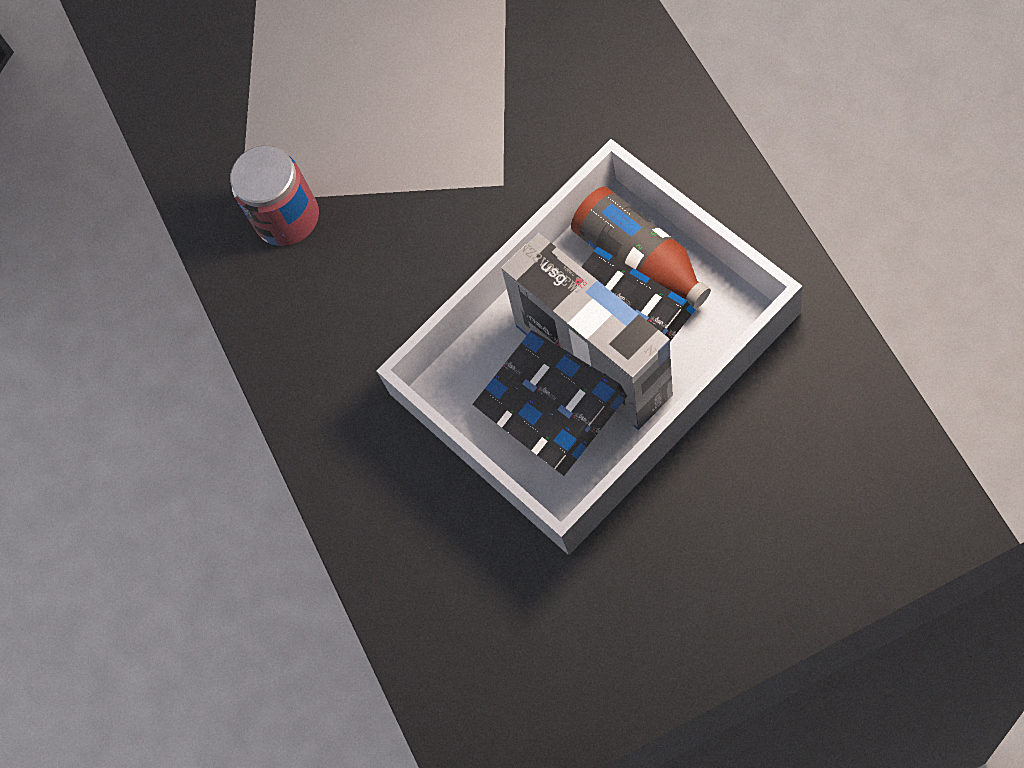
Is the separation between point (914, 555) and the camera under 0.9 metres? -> no
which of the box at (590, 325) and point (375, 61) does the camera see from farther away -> point (375, 61)
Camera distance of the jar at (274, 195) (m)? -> about 2.01 metres
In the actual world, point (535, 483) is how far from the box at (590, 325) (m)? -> about 0.22 metres
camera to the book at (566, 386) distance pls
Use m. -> about 1.91 metres
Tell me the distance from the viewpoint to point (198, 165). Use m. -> about 2.18 metres
